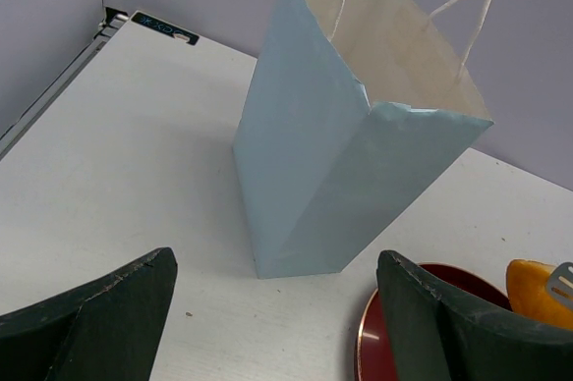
The remaining forward travel before the fingers are even with the bun is 0.14m.
From the hand's current position, the bun is to the right.
